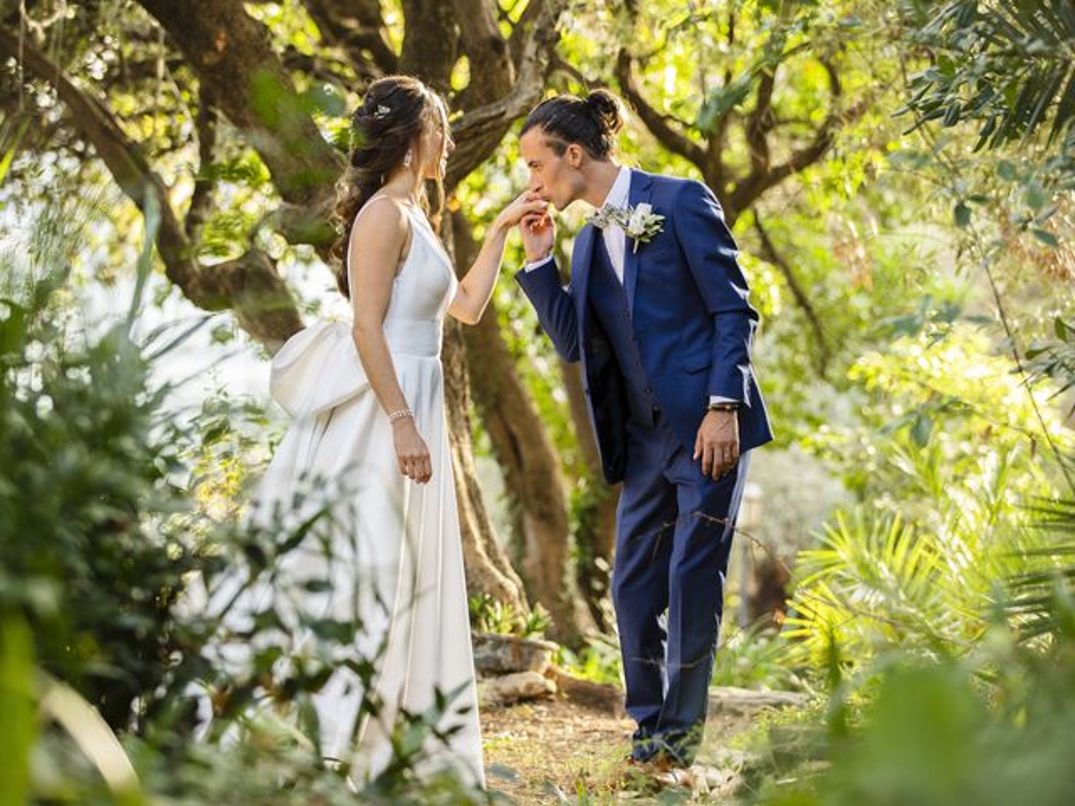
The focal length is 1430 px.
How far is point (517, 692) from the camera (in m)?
6.250
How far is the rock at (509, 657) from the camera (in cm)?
633.6
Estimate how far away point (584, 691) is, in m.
6.645
